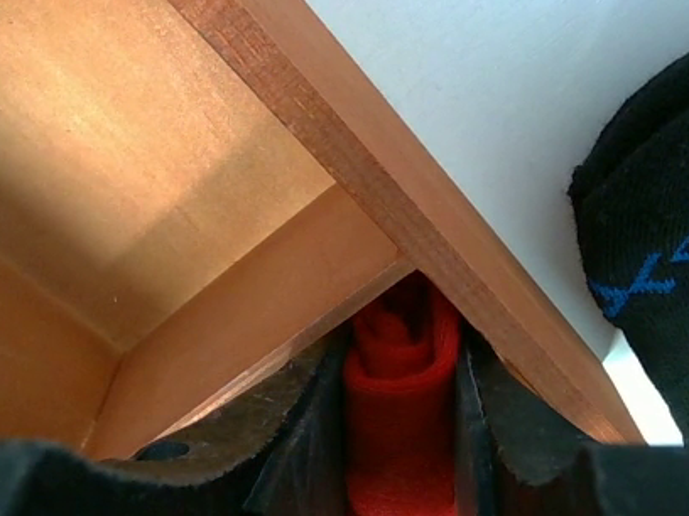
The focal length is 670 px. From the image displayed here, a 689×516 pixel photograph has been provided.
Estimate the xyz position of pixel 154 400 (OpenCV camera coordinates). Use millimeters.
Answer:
(-36, 28, 134)

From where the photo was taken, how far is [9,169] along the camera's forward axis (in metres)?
0.139

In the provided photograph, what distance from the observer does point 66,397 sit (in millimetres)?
140

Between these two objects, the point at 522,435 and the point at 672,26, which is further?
the point at 672,26

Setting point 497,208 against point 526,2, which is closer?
point 526,2

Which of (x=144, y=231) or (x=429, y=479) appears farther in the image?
(x=144, y=231)

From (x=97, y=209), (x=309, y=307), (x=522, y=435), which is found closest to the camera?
(x=522, y=435)

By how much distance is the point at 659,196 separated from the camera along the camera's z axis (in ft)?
0.383

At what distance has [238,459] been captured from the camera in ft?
0.233

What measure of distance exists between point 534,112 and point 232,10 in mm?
85

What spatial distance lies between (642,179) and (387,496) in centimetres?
7.3

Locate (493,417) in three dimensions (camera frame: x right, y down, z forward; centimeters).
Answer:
(2.0, 2.1, 8.7)

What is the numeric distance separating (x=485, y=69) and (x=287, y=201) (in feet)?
0.164

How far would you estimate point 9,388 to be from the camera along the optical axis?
130 millimetres

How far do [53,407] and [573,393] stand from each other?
9.9 centimetres

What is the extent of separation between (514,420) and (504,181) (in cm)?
7.4

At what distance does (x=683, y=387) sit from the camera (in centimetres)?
16.0

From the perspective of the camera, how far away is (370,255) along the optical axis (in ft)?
0.366

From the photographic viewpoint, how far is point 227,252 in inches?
5.89

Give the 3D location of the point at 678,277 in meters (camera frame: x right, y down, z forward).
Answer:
(0.073, 0.004, 0.138)

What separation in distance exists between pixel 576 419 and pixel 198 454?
0.070 meters

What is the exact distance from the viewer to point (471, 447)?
7.9cm

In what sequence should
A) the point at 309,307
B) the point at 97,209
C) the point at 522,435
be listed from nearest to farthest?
the point at 522,435, the point at 309,307, the point at 97,209
